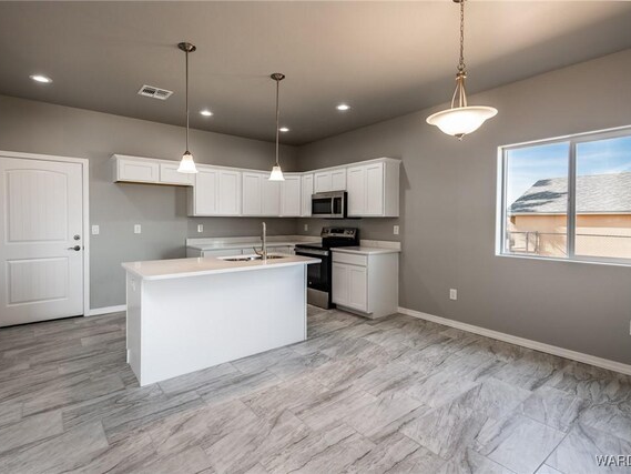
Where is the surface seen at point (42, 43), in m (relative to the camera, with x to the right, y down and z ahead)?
(-2.19, -1.55, 2.71)

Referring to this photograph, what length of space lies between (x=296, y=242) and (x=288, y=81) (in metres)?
3.38

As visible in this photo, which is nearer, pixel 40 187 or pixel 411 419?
pixel 411 419

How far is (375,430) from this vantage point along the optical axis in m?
2.19

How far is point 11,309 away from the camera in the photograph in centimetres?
394

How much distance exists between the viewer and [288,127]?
526 cm

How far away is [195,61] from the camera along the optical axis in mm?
3061

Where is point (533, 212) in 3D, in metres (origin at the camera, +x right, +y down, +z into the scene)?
(2.27, -0.25, 3.70)

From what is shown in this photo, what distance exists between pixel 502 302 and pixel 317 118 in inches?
127

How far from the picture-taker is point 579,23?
8.39 feet

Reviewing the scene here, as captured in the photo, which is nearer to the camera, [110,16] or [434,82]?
[110,16]

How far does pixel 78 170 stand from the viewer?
4.29 metres

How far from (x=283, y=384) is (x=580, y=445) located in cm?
192

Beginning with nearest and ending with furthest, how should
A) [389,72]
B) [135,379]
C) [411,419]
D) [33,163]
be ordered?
[411,419] < [135,379] < [389,72] < [33,163]

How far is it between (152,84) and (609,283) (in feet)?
15.4

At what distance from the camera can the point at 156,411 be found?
2328mm

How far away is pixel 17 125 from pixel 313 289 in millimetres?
4207

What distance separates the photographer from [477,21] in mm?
2500

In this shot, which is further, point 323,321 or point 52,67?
point 323,321

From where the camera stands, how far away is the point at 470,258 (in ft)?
13.4

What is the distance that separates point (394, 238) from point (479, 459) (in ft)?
10.5

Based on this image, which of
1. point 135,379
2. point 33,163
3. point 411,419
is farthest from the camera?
point 33,163

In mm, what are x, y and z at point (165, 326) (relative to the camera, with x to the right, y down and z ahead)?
(-1216, 728, 2772)
